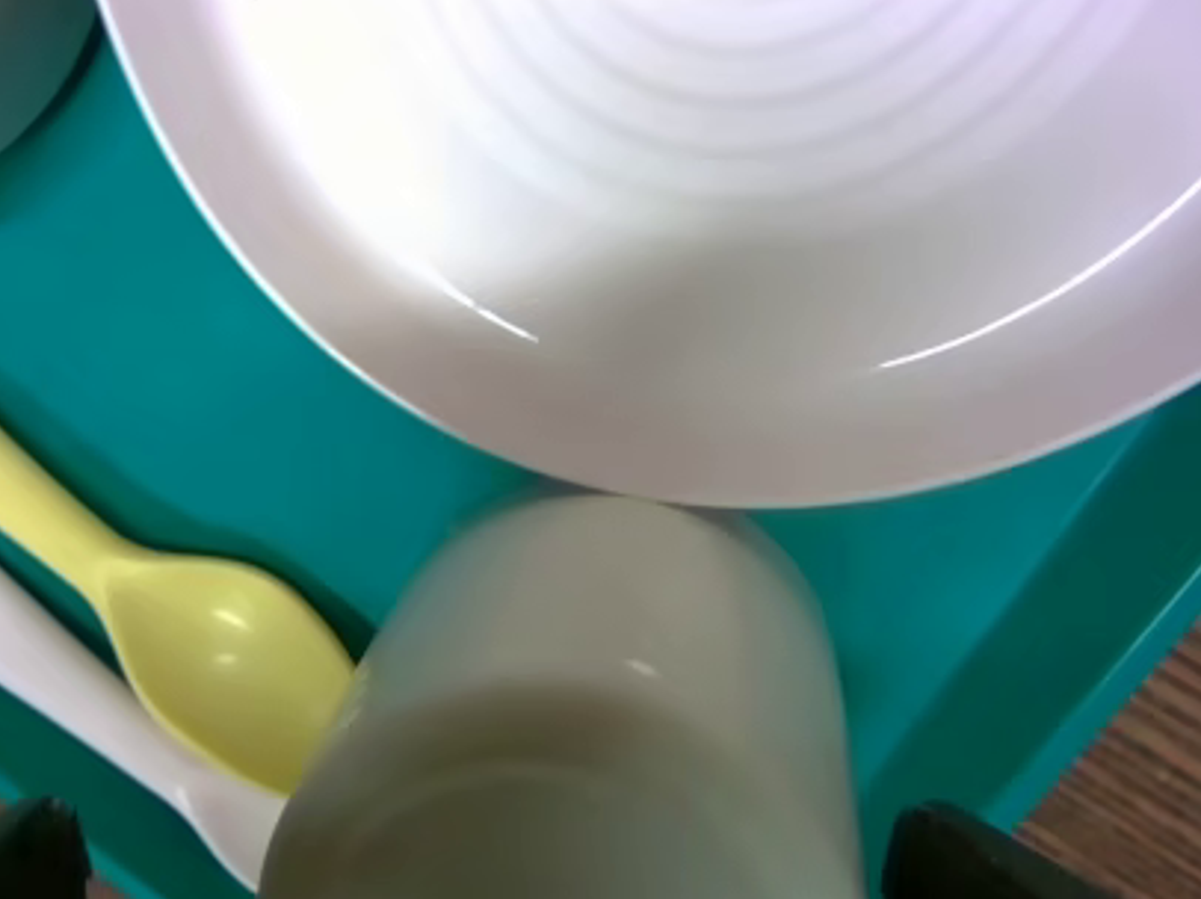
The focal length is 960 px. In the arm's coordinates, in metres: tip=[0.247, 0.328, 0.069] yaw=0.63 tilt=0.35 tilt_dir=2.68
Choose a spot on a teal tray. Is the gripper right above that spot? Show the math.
Teal tray: at (1013, 587)
Going straight down, the gripper lands at: (479, 850)
Gap right in the picture ≈ 0.074 m
Gap up in the picture ≈ 0.014 m
Picture right, in the arm's axes = (cos(yaw), sin(yaw)) = (cos(0.63), sin(0.63)) = (0.808, 0.589)
Picture up, in the arm's axes = (-sin(yaw), cos(yaw)) = (-0.589, 0.808)
Move = gap right · picture right + gap up · picture up = 0.074 · (0.808, 0.589) + 0.014 · (-0.589, 0.808) = (0.052, 0.055) m
Goal = tip + move = (0.247, 0.328) + (0.052, 0.055) = (0.299, 0.383) m
Length of the move = √(0.052² + 0.055²) = 0.076 m
Lined up (within 0.02 m)? 0.076 ≥ 0.02, so no
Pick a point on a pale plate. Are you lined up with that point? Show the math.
Pale plate: at (776, 238)
Going straight down, the gripper lands at: (479, 850)
Gap right in the picture ≈ 0.034 m
Gap up in the picture ≈ 0.069 m
Picture right, in the arm's axes = (cos(yaw), sin(yaw)) = (cos(0.63), sin(0.63)) = (0.808, 0.589)
Picture up, in the arm's axes = (-sin(yaw), cos(yaw)) = (-0.589, 0.808)
Move = gap right · picture right + gap up · picture up = 0.034 · (0.808, 0.589) + 0.069 · (-0.589, 0.808) = (-0.013, 0.076) m
Goal = tip + move = (0.247, 0.328) + (-0.013, 0.076) = (0.234, 0.404) m
Length of the move = √((-0.013)² + 0.076²) = 0.077 m
Lined up (within 0.02 m)? 0.077 ≥ 0.02, so no
